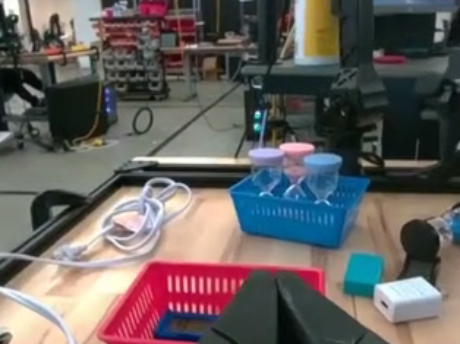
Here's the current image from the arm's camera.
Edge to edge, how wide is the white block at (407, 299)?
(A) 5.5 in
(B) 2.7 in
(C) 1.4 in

(C) 1.4 in

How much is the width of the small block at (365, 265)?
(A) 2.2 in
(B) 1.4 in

(B) 1.4 in

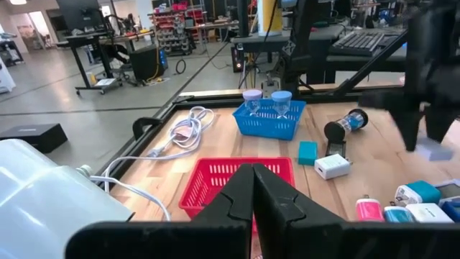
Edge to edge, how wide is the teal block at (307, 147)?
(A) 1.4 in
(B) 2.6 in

(A) 1.4 in

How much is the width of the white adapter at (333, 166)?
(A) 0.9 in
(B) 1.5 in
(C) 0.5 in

(B) 1.5 in

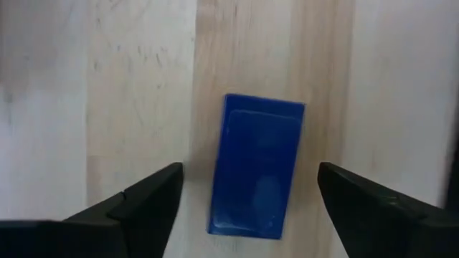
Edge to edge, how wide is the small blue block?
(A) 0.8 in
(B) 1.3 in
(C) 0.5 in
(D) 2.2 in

(B) 1.3 in

